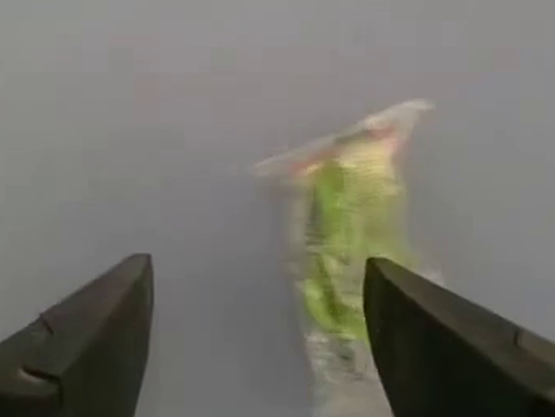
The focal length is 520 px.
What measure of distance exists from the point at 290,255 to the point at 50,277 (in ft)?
0.185

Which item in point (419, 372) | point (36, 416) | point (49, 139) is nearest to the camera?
point (36, 416)

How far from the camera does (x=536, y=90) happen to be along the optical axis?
0.140 metres

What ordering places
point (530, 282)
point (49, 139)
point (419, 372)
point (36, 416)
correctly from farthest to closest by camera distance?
point (530, 282), point (49, 139), point (419, 372), point (36, 416)

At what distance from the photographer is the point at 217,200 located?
12.4 centimetres

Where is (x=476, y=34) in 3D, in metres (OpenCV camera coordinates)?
(0.050, -0.044, 0.137)

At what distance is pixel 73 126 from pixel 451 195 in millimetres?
94

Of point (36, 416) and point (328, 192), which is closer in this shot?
point (36, 416)

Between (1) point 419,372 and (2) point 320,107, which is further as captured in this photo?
(2) point 320,107

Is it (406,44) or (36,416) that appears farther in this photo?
(406,44)

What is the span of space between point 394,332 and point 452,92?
7.0 centimetres

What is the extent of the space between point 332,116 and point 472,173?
3.8cm

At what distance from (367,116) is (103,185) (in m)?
0.066

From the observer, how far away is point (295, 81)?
128 millimetres

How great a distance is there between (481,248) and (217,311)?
2.65 inches

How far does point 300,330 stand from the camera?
0.419ft

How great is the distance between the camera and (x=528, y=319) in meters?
0.139

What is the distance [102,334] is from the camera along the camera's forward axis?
0.069 metres

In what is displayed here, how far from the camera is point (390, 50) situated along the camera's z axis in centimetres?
13.2

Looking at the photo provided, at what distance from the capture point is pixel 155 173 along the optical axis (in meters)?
0.121

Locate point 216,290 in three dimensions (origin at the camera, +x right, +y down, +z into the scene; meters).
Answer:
(-0.015, 0.019, 0.124)

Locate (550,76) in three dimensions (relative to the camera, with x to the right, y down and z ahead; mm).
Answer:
(69, -34, 141)

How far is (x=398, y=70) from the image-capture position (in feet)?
0.436
